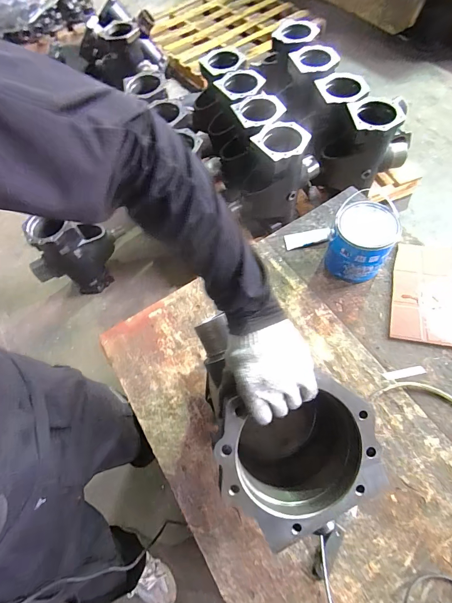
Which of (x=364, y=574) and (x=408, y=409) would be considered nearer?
(x=364, y=574)

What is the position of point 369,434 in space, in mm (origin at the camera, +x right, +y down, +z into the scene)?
(169, 156, 372)

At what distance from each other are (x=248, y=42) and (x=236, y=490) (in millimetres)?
2879

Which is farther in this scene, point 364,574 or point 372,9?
point 372,9

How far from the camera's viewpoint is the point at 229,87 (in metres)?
1.347

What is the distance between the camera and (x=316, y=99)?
128.7 cm

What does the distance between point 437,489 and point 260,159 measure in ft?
3.793

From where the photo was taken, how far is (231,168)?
1.335 meters

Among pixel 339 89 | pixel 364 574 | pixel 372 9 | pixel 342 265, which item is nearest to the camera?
pixel 364 574

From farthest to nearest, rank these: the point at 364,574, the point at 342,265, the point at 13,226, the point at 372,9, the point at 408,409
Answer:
1. the point at 372,9
2. the point at 13,226
3. the point at 342,265
4. the point at 408,409
5. the point at 364,574

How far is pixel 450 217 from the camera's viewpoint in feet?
4.917

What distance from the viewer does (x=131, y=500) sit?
1.123m

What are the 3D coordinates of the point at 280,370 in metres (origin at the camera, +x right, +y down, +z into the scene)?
(0.059, 0.075, 0.342)

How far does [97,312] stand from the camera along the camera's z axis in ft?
5.215

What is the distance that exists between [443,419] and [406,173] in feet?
4.075

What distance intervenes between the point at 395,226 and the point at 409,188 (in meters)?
0.973

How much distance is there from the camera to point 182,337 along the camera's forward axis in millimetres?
880

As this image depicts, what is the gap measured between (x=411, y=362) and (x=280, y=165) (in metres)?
0.797

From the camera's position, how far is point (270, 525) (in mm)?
351

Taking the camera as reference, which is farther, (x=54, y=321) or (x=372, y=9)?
(x=372, y=9)

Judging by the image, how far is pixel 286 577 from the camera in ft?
2.065

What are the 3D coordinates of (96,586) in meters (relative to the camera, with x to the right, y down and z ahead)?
(-0.273, 0.602, 0.668)

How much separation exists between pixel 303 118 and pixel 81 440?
1.389 metres
